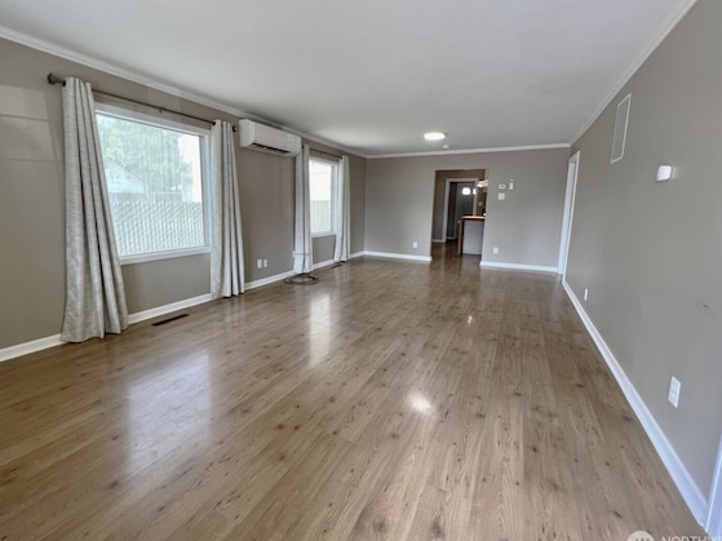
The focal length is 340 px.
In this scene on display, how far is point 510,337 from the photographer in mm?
3245

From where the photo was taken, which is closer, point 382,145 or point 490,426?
point 490,426

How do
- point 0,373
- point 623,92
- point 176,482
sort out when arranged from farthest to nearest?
point 623,92
point 0,373
point 176,482

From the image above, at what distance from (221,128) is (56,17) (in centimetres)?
180

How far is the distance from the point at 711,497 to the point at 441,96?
3.31m

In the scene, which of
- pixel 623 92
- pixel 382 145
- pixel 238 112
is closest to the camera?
pixel 623 92

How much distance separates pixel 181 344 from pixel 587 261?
13.5ft

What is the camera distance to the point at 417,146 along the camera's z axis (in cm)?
632

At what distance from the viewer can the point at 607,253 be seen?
2.94m

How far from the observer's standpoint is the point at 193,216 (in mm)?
3789

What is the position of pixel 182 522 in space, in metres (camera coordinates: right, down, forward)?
(-0.68, 0.95, 1.30)

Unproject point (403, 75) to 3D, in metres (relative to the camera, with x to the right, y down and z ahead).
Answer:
(0.36, -1.66, 2.83)

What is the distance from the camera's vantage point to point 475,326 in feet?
11.6

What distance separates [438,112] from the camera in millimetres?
3969

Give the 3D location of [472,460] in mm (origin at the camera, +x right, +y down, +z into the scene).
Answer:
(527, 906, 1694)

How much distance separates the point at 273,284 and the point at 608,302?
392cm

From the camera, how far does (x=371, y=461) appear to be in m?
1.66

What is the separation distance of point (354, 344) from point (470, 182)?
9608 millimetres

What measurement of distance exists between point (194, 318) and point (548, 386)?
3.19 metres

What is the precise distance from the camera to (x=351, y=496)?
146cm

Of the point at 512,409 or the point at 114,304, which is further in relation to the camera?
the point at 114,304

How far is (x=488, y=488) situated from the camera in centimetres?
153

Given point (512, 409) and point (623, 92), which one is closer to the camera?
point (512, 409)
